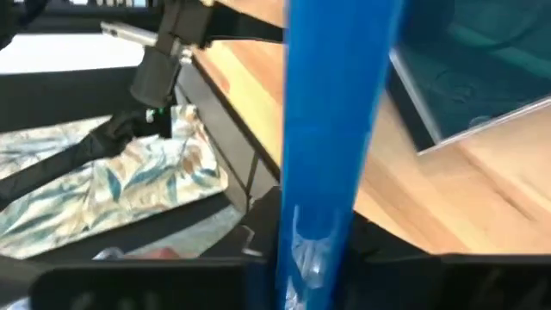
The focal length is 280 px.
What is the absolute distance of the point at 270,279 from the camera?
0.205 feet

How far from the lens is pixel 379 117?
183 mm

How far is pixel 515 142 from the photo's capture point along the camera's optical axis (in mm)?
127

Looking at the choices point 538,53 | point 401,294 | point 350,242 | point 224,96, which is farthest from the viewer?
point 224,96

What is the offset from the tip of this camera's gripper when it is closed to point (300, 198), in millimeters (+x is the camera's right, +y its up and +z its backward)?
(-5, 10, 52)

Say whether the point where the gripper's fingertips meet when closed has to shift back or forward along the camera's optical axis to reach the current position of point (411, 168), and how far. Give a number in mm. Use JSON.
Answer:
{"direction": "forward", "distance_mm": 64}

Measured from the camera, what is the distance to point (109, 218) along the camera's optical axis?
2798 mm

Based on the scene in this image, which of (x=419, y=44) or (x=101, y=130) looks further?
(x=101, y=130)

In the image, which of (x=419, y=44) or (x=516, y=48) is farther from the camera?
(x=419, y=44)

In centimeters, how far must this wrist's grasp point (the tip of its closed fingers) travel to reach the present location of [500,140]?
10.3

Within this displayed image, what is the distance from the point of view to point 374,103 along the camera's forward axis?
0.05 meters

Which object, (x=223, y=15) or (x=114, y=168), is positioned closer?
(x=223, y=15)

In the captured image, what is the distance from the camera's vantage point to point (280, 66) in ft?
0.84

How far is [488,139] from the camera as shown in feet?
0.44

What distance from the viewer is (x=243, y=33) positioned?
187mm

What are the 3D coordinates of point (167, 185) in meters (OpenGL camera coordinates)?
(-1.122, -0.311, -2.928)

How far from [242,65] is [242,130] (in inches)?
3.13

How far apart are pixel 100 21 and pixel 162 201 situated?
2749 millimetres

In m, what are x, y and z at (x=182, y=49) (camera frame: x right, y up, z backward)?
(-0.058, 0.068, -0.176)

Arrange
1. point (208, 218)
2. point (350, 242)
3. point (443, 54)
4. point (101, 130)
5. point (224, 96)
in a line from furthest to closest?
point (208, 218) > point (101, 130) > point (224, 96) > point (443, 54) > point (350, 242)

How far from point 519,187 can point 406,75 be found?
7.9 centimetres

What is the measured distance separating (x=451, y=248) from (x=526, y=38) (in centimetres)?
11.4

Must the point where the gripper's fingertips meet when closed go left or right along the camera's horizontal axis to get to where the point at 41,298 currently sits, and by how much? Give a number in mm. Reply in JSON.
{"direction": "left", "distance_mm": 39}

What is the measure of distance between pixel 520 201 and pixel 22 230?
335.6cm

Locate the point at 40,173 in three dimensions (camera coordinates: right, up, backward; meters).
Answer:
(-0.459, -0.035, -0.543)

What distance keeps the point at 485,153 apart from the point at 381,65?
0.420 feet

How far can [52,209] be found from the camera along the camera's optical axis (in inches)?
101.69
